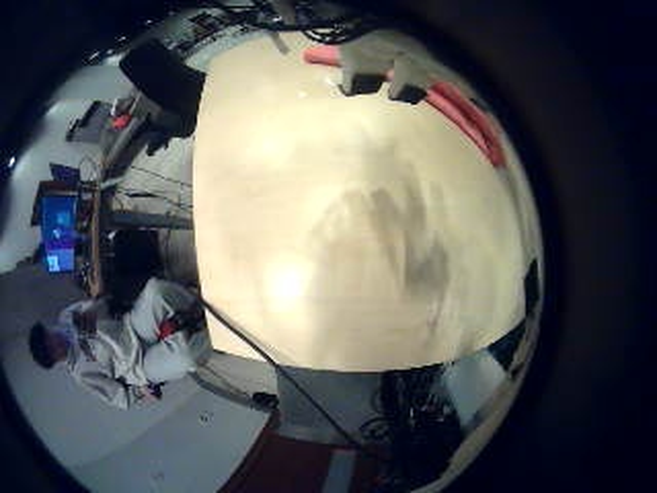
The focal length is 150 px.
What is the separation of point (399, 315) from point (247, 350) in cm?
19.4

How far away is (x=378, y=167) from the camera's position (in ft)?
0.362

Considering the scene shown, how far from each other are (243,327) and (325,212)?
173 millimetres

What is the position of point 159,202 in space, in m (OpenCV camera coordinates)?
(-1.280, -0.835, 1.458)

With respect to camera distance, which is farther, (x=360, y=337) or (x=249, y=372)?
(x=249, y=372)

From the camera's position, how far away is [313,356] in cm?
16.6

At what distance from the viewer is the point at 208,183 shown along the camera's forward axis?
193 millimetres

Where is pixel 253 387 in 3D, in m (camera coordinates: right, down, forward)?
(-0.139, 1.061, 1.224)

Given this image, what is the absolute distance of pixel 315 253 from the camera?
0.151 metres

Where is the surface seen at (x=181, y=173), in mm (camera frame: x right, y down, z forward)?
(-893, -1032, 1272)

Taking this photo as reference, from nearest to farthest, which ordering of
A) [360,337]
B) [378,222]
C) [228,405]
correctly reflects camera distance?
[378,222] → [360,337] → [228,405]

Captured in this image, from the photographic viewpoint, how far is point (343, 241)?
0.137 m

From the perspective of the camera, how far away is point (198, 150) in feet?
0.640

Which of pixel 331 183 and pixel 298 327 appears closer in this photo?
pixel 331 183

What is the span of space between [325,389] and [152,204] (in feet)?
7.496

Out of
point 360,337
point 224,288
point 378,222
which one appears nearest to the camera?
point 378,222

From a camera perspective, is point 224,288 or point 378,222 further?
point 224,288

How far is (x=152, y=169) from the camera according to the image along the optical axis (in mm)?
1469

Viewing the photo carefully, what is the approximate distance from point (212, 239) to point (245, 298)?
0.093m

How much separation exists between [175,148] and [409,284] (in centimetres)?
224.5

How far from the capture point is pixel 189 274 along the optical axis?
1.346m

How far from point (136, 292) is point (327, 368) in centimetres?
184.9

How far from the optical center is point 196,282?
1315 mm
